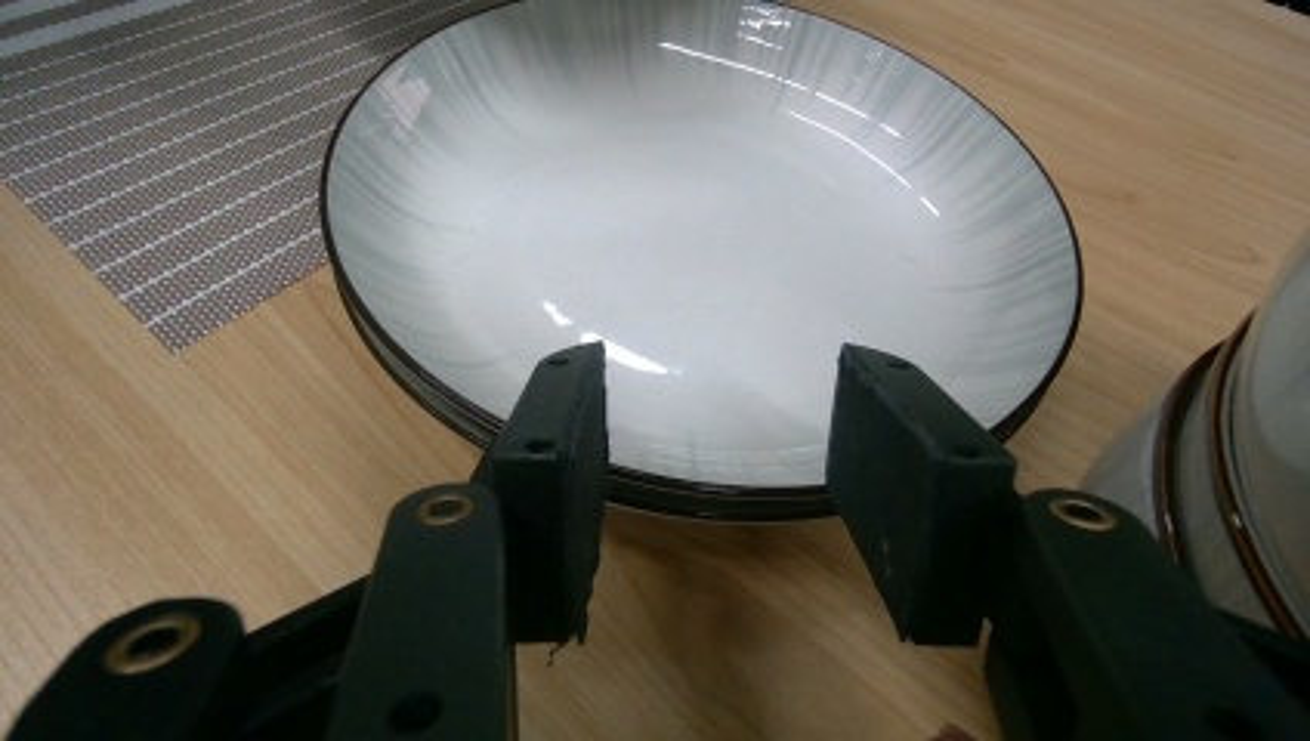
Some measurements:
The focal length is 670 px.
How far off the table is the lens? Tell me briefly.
It's 13.8 centimetres up.

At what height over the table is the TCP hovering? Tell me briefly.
The tips are 4.6 centimetres up.

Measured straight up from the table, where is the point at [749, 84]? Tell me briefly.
Its height is 2.2 centimetres.

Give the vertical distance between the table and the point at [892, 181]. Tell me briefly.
Its height is 1.8 centimetres.

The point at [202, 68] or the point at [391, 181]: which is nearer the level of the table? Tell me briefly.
The point at [202, 68] is lower.

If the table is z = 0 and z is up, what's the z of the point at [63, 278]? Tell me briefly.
Its height is 0.0 centimetres.

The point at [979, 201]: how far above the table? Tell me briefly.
It's 2.8 centimetres up.

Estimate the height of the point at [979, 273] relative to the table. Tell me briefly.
Its height is 2.3 centimetres.

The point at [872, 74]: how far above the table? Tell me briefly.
It's 3.4 centimetres up.

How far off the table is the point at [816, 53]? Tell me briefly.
Its height is 3.3 centimetres.

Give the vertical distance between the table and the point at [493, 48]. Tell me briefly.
Its height is 3.4 centimetres.

